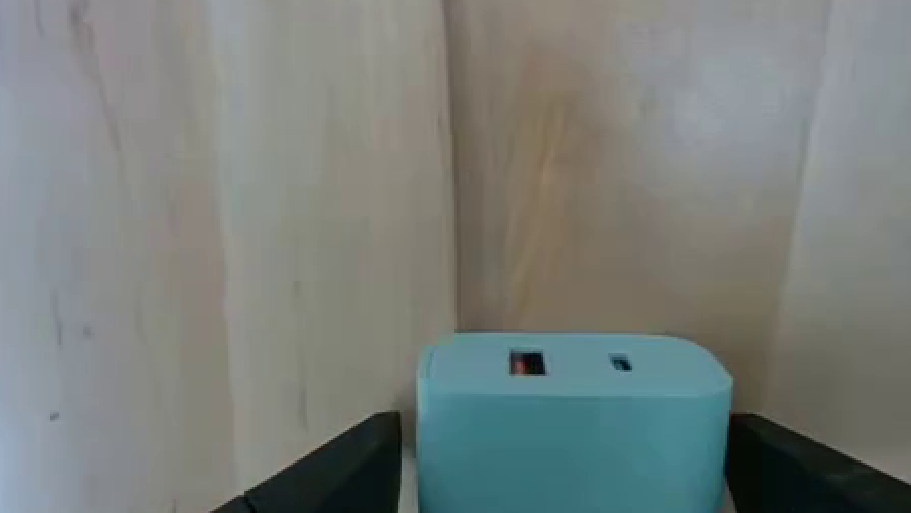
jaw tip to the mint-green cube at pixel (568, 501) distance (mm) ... 23
